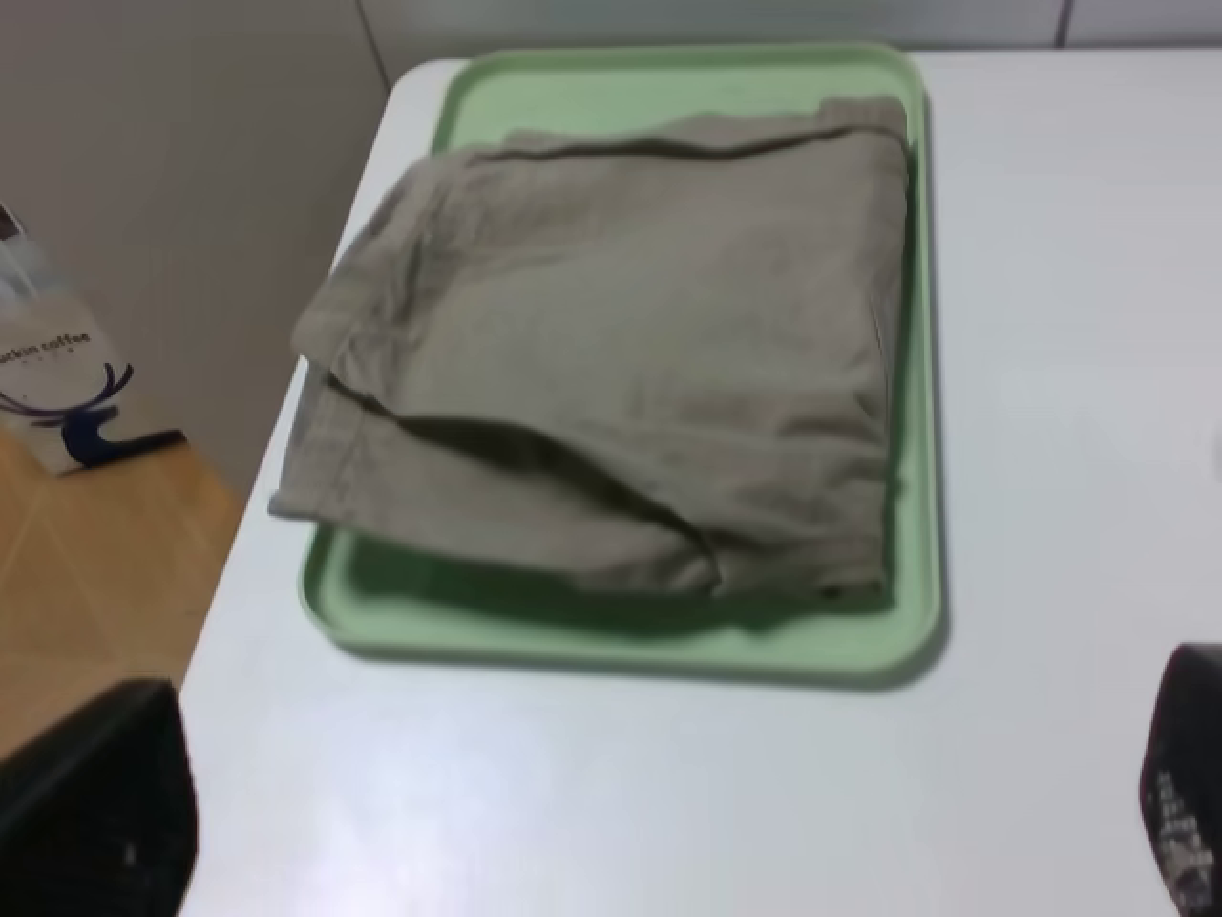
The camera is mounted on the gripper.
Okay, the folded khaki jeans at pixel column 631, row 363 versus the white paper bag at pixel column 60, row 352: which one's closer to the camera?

The folded khaki jeans

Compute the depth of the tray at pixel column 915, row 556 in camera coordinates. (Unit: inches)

Around 18.3 inches

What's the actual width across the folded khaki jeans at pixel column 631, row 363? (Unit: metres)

Around 0.260 metres

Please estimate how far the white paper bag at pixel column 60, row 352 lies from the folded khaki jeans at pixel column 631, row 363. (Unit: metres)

Around 1.051 metres

